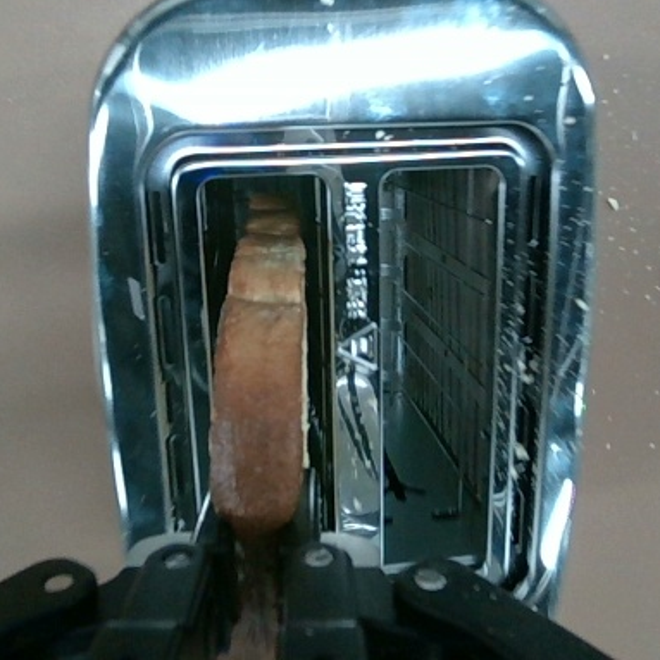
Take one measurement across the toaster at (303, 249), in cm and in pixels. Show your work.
Actual span ≈ 15.0 cm
Opposite edges: (91, 231), (590, 275)
Apparent span = √((590 − 91)² + (275 − 231)²) = 501 px
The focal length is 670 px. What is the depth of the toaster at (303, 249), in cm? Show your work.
Distance from the camera = focal length × actual span ÷ apparent span = 670 × 15.0 ÷ 501 = 20.1 cm
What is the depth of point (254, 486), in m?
0.13
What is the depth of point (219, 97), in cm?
17.9
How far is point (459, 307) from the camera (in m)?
0.23
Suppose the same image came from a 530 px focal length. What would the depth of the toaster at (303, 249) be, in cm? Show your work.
Distance from the camera = focal length × actual span ÷ apparent span = 530 × 15.0 ÷ 501 = 15.9 cm
